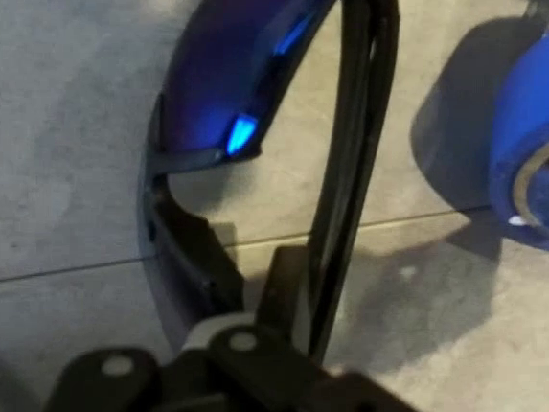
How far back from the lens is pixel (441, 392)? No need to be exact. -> 239 millimeters
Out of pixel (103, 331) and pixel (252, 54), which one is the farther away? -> pixel (103, 331)
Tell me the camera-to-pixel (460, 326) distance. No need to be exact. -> 228 millimeters
